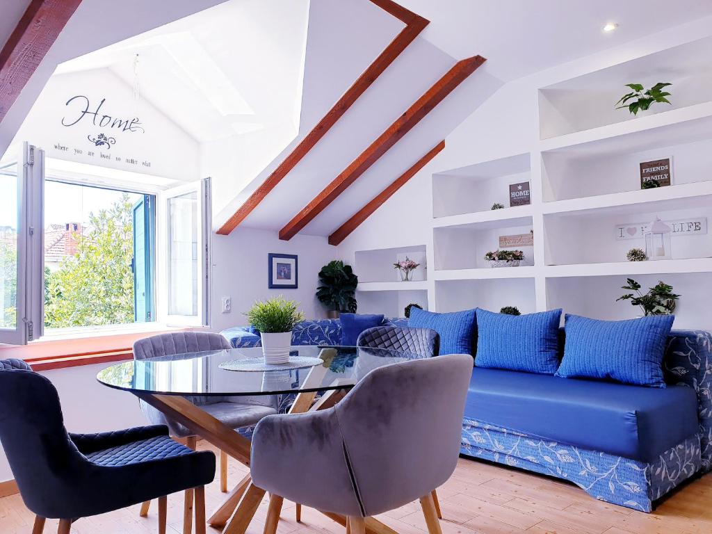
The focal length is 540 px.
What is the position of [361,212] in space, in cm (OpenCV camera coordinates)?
(5, -55, 548)

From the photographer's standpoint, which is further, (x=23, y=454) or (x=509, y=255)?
(x=509, y=255)

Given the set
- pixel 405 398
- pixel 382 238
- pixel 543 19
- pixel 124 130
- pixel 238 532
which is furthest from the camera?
pixel 382 238

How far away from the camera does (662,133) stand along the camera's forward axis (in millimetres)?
3592

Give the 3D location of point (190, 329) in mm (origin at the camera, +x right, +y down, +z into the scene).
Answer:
(-1332, 500, 4340)

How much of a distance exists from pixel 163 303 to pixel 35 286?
1.63 metres

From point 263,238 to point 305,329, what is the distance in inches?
41.5

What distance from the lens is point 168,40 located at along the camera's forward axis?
3643 mm

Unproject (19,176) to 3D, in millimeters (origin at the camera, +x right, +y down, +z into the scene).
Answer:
(-1875, -505, 3008)

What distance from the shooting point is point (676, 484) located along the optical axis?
2725mm

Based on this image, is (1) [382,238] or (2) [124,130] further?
(1) [382,238]

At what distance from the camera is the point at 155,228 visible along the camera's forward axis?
15.3 ft

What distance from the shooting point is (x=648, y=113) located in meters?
3.92

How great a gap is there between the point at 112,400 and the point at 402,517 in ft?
6.87

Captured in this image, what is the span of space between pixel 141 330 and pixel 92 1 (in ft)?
9.26

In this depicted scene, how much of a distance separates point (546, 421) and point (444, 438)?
1356mm

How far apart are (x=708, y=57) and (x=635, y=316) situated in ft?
6.02

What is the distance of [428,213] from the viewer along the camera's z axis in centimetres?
492

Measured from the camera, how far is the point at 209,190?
13.4 ft

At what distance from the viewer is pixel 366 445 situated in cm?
157

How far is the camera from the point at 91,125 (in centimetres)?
383

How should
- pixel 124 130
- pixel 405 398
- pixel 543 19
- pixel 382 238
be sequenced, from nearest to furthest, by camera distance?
pixel 405 398, pixel 543 19, pixel 124 130, pixel 382 238
